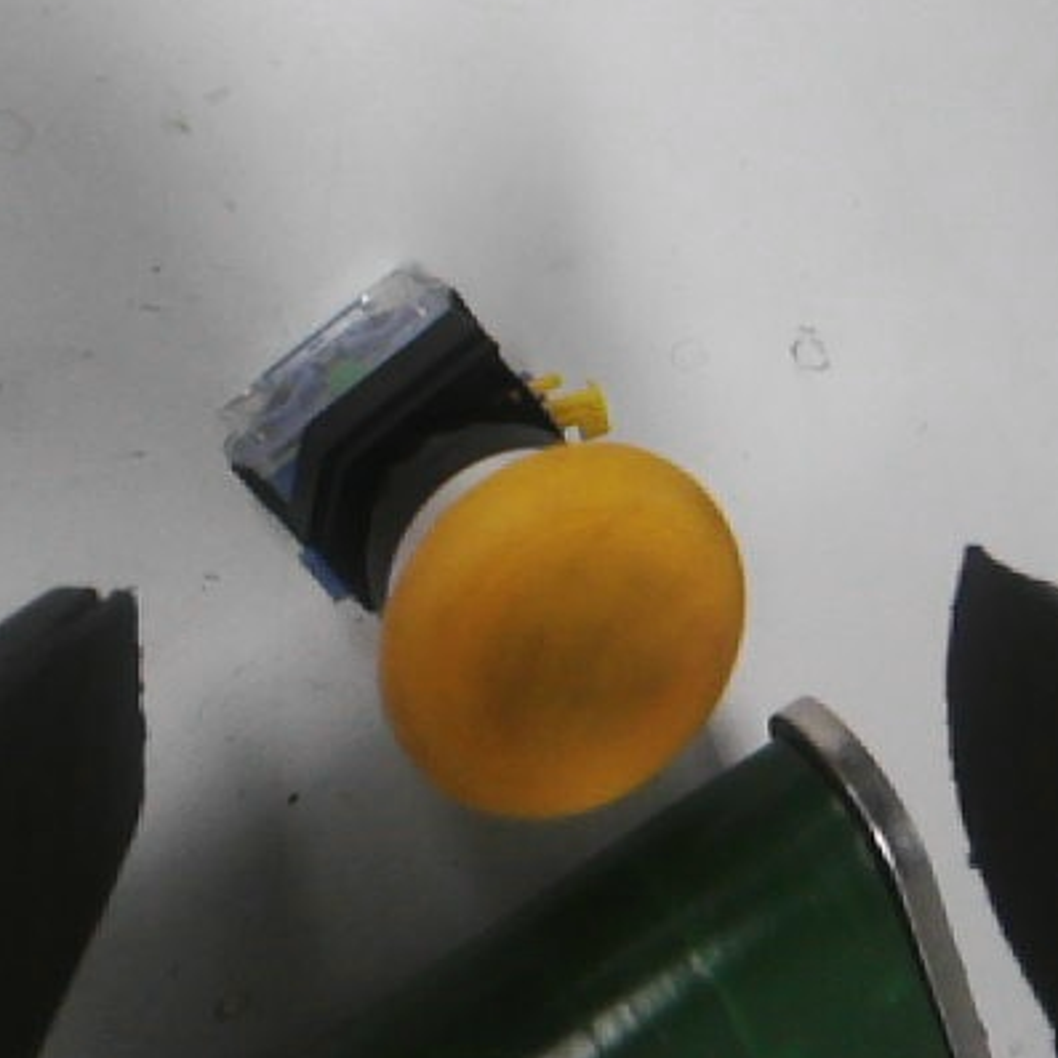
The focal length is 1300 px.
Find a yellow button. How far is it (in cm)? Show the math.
Location: (563, 614)
Opposite edges: (423, 769), (701, 490)
Size in the image = √((701 - 423)² + (769 - 490)²) = 394 px
Real size ≈ 3.8 cm
Depth = focal length × real size / size in the image = 1300 × 3.8 / 394 = 12.5 cm
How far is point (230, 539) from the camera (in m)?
0.189
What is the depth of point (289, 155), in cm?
17.7
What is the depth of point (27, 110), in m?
0.163
